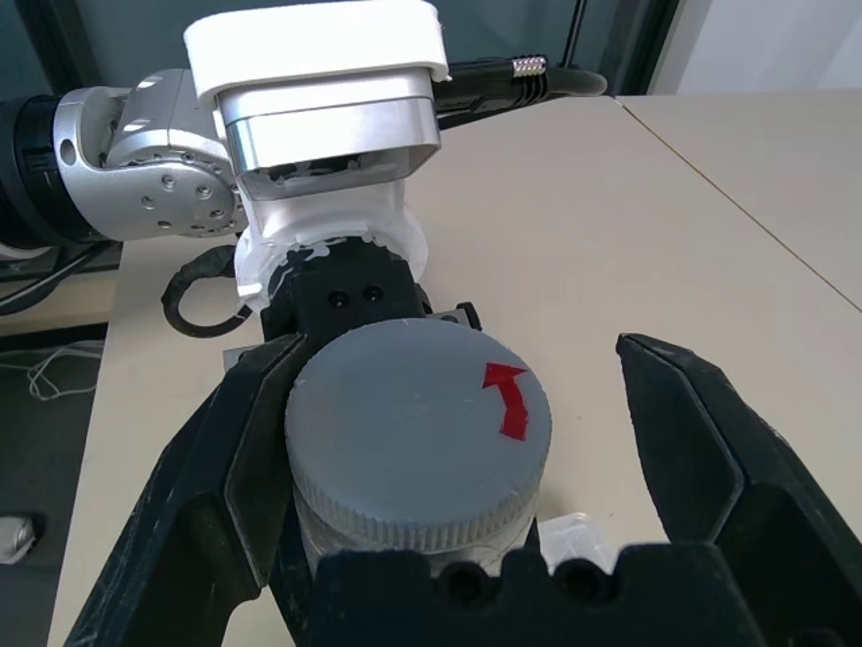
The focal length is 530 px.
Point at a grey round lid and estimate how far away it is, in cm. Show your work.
Pixel: (418, 423)
Edges: (286, 435), (550, 435)
Apparent size = 550 - 286 = 264 px
True size ≈ 4.8 cm
Distance = focal length · true size / apparent size = 530 · 4.8 / 264 = 9.6 cm
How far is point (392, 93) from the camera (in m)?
0.127
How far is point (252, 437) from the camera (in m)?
0.087
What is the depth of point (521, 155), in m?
0.595
